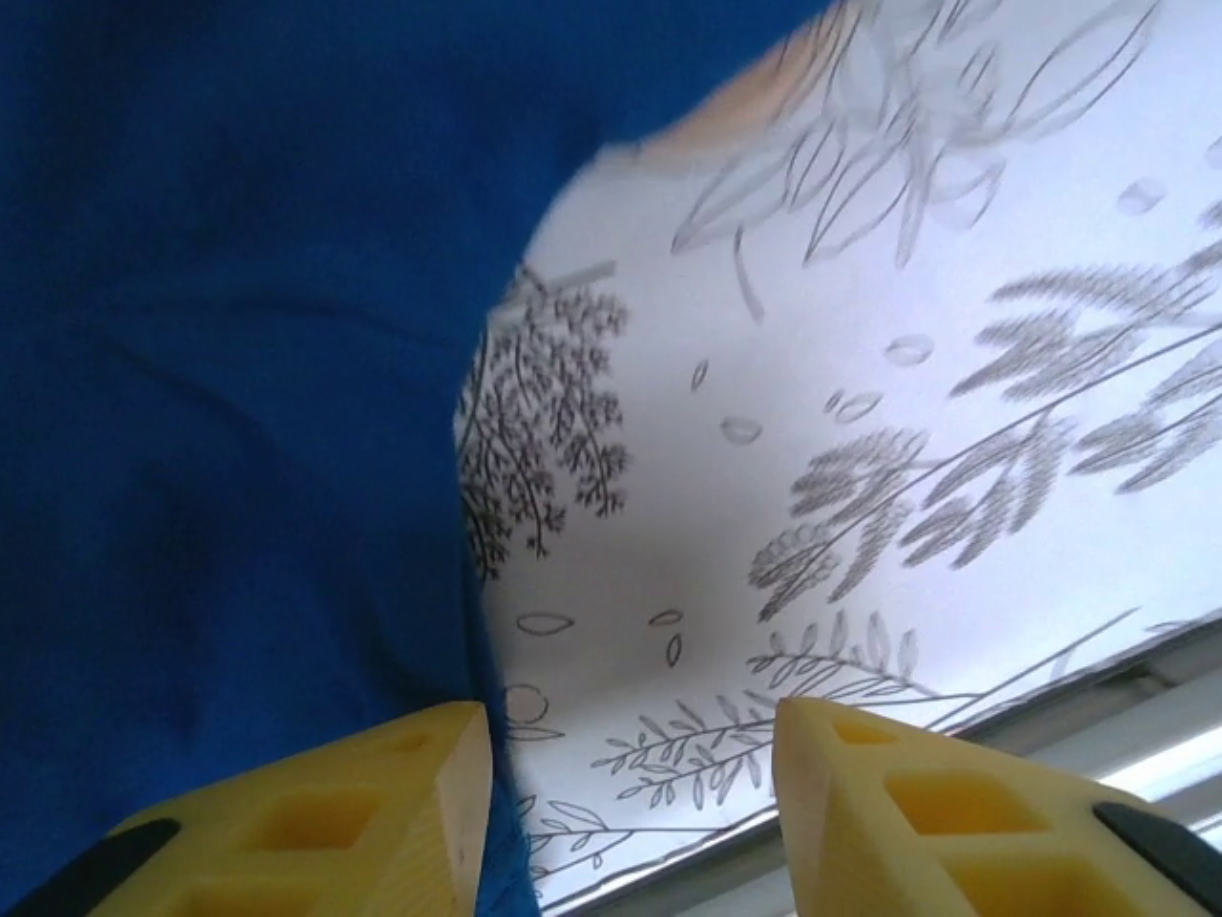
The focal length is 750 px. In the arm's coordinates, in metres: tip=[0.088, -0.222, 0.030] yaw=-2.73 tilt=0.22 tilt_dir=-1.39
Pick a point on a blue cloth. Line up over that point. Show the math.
Blue cloth: pixel (273, 201)
Where the gripper would land: (624, 659)
Offset right in the image ≈ -0.043 m
Offset up in the image ≈ 0.066 m
Image right, in the arm's axes = (cos(yaw), sin(yaw)) = (cos(-2.73), sin(-2.73)) = (-0.916, -0.400)
Image up, in the arm's axes = (-sin(yaw), cos(yaw)) = (0.400, -0.916)
Move = offset right × image right + offset up × image up = -0.043 × (-0.916, -0.400) + 0.066 × (0.400, -0.916) = (0.066, -0.043) m
Goal = tip + move = (0.088, -0.222) + (0.066, -0.043) = (0.154, -0.265) m
Distance to move = √(0.066² + (-0.043)²) = 0.079 m
Already lined up (within 0.02 m)? 0.079 ≥ 0.02, so no
